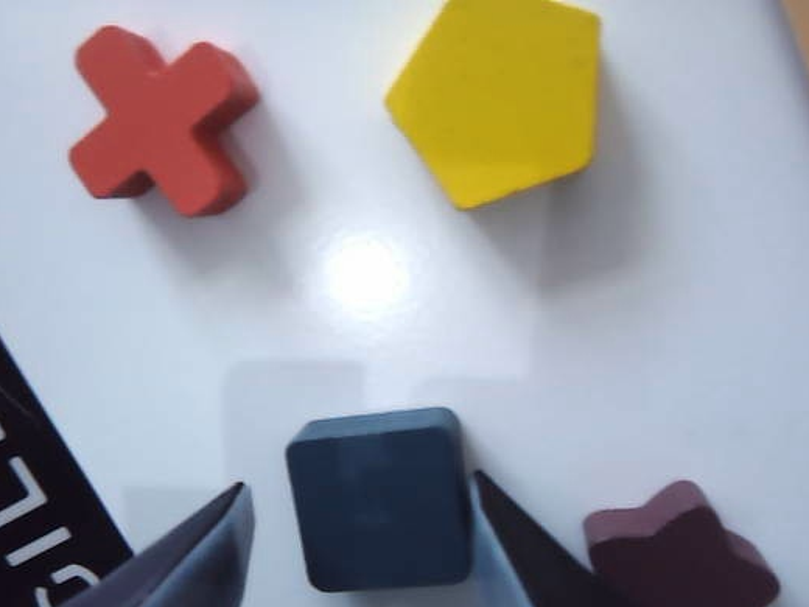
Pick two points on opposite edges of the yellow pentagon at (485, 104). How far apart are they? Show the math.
True size ≈ 3.5 cm
Edges: (386, 104), (595, 104)
Size in pixels = 595 - 386 = 209 px
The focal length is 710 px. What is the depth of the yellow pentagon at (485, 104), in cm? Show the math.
Distance = focal length × true size / size in pixels = 710 × 3.5 / 209 = 11.9 cm
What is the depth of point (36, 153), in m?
0.14
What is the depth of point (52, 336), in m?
0.16
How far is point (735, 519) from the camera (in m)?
0.14
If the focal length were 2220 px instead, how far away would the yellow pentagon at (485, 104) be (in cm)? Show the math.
Distance = focal length × true size / size in pixels = 2220 × 3.5 / 209 = 37.2 cm
